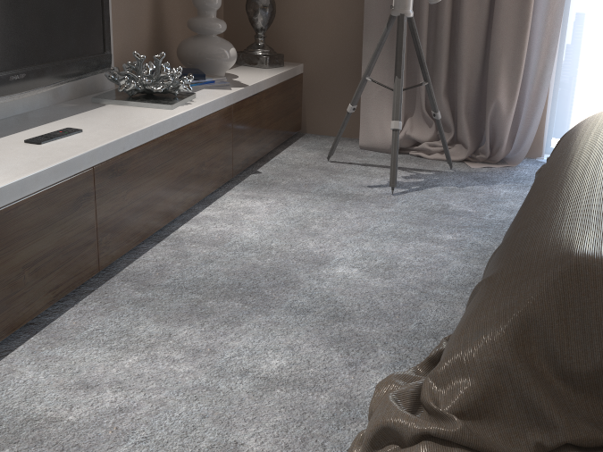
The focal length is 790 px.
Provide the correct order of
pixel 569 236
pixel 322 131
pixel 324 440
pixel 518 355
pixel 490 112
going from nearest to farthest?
pixel 518 355 → pixel 569 236 → pixel 324 440 → pixel 490 112 → pixel 322 131

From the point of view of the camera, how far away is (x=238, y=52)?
13.7ft

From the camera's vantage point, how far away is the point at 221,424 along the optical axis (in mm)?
1709

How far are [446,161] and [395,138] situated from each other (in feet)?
2.41

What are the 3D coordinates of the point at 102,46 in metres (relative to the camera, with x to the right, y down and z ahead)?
(-0.67, -0.62, 2.87)

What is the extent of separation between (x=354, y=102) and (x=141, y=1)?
1.01m

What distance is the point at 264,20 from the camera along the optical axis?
411 centimetres

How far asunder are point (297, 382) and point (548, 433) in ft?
2.82

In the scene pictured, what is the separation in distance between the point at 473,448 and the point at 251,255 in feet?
5.39

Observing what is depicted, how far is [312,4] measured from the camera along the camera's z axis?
4315 millimetres

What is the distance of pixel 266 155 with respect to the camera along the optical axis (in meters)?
3.99

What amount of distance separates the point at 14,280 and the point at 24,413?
15.9 inches

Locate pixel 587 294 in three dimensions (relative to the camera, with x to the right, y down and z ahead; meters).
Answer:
(0.41, 0.10, 1.10)

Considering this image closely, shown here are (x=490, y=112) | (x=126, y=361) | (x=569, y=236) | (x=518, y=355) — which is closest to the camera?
(x=518, y=355)

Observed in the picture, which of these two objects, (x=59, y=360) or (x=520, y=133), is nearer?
(x=59, y=360)

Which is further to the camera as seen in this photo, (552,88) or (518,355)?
(552,88)

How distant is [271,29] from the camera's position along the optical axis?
14.5ft

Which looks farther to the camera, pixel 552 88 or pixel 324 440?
pixel 552 88

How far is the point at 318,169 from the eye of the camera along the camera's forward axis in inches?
149

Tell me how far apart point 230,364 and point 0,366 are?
508 mm

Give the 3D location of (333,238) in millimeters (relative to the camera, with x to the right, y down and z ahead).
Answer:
(117, 43, 2854)

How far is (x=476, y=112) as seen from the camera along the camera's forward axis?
406cm

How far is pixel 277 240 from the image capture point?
281 centimetres
